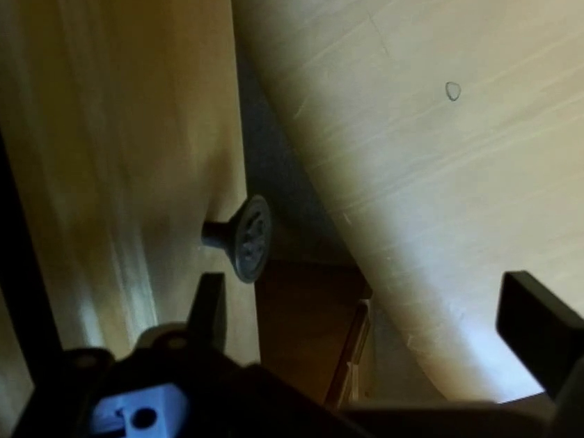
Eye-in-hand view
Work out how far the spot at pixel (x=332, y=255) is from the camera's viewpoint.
I'd say 93.1 cm.
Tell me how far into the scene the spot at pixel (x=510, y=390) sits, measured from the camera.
It's roughly 45.2 cm from the lens.
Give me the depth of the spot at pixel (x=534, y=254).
I'd estimate 41.0 cm.
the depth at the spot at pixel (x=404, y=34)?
Roughly 37.3 cm.
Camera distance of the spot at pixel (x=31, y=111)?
11.5 cm or so.
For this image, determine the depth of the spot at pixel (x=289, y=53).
Depth: 40.1 cm.
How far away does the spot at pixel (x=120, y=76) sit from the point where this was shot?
13.4 cm, roughly.
